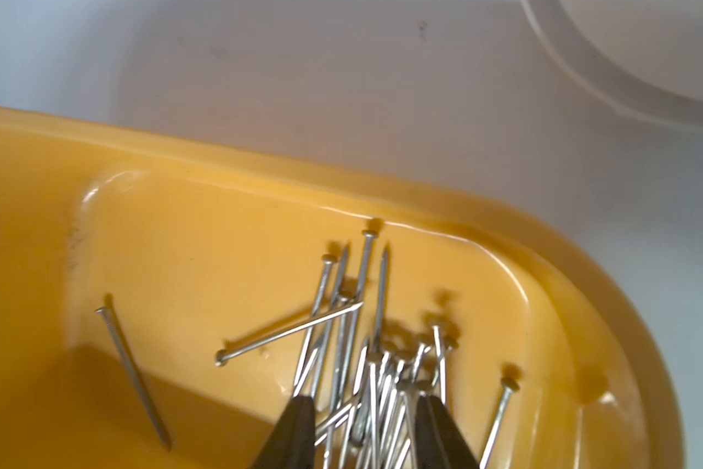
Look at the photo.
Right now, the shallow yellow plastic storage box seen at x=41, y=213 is 16.5 cm from the gripper tips.
